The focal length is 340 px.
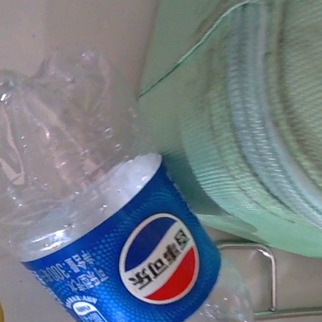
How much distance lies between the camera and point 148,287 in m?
0.096

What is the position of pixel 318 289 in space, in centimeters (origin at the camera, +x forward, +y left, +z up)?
(19.3, -9.2, -7.4)

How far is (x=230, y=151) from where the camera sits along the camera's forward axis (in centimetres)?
9.1

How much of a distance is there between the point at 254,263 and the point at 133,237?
0.105m

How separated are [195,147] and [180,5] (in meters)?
0.064

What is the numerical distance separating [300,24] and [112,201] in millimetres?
68

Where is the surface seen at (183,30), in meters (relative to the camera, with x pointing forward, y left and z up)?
(0.123, -0.008, 0.046)

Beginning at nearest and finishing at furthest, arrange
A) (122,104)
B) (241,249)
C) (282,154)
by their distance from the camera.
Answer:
(282,154) → (122,104) → (241,249)

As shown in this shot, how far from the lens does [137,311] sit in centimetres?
9.7

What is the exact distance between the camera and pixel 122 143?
0.100 metres

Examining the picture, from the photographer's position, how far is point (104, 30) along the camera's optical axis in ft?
0.533

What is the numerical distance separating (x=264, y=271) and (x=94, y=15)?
0.505ft

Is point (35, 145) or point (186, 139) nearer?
point (35, 145)

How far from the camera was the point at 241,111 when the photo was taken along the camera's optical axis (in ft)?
0.278

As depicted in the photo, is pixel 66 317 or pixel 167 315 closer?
pixel 167 315

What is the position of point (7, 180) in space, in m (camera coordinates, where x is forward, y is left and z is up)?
(0.089, 0.040, -0.005)

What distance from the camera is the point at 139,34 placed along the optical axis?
16.9 cm

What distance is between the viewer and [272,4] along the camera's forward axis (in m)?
0.089

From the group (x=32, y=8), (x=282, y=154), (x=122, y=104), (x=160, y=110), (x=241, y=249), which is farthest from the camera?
(x=241, y=249)

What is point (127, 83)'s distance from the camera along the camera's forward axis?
6.41 inches

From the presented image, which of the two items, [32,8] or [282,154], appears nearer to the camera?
[282,154]

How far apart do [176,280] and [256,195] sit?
0.034 metres

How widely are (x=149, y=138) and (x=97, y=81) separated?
1.05 inches
